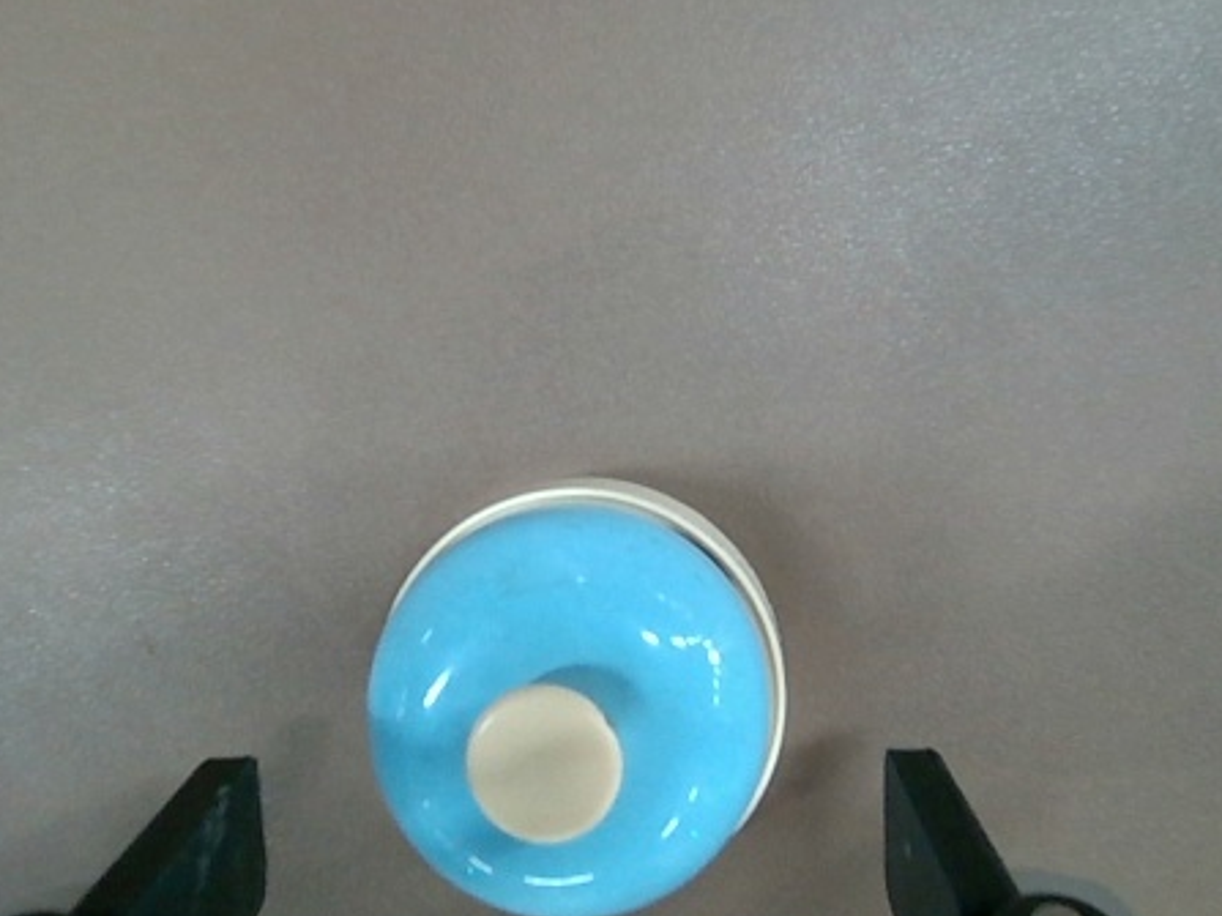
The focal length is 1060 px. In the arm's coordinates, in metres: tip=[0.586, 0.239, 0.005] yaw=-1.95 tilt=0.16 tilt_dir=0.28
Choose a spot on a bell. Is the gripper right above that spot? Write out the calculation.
Bell: at (578, 736)
Spot straight below the gripper: (573, 772)
Gap right in the image ≈ 0.005 m
Gap up in the image ≈ 0.014 m
Image right, in the arm's axes = (cos(yaw), sin(yaw)) = (cos(-1.95), sin(-1.95)) = (-0.370, -0.929)
Image up, in the arm's axes = (-sin(yaw), cos(yaw)) = (0.929, -0.370)
Move = gap right * image right + gap up * image up = 0.005 * (-0.370, -0.929) + 0.014 * (0.929, -0.370) = (0.011, -0.010) m
Target = tip + move = (0.586, 0.239) + (0.011, -0.010) = (0.597, 0.229) m
Length of the move = sqrt(0.011^2 + (-0.010)^2) = 0.015 m
Lined up (within 0.02 m)? 0.015 < 0.02, so yes
